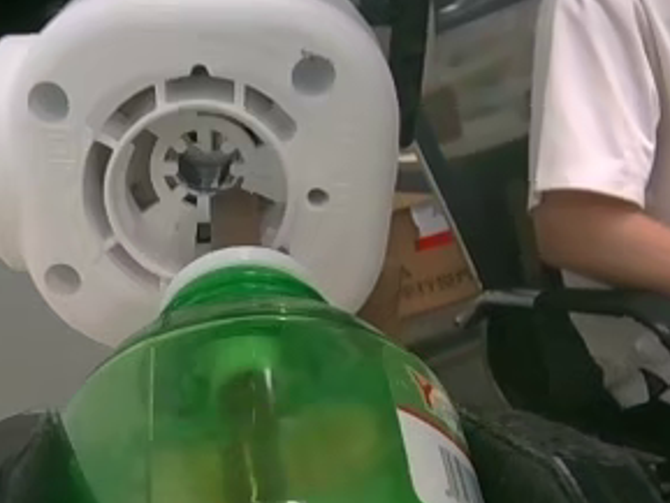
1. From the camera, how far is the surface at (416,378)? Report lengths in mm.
About 93 mm
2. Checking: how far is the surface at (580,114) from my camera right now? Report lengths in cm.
About 100.4 cm
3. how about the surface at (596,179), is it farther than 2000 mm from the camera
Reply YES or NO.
NO
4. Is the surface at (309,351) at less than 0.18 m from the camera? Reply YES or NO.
YES
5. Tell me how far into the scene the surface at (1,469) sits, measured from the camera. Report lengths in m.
About 0.076 m
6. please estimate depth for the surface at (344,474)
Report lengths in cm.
About 7.8 cm
